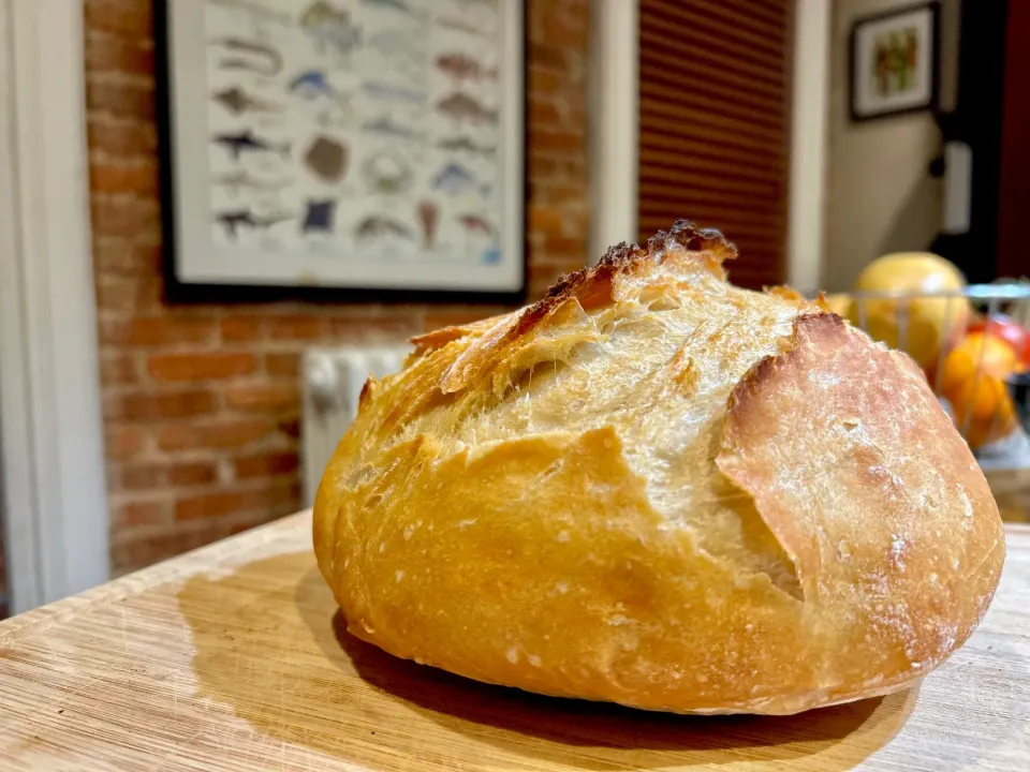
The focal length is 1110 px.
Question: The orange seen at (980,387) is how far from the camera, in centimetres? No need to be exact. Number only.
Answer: 63

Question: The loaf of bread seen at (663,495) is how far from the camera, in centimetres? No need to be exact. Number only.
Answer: 41

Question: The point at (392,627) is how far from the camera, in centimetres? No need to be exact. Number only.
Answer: 43

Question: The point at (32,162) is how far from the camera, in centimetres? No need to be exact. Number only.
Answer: 74

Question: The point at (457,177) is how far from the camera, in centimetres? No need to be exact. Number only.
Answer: 94

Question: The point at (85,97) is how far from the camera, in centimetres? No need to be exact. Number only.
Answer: 76

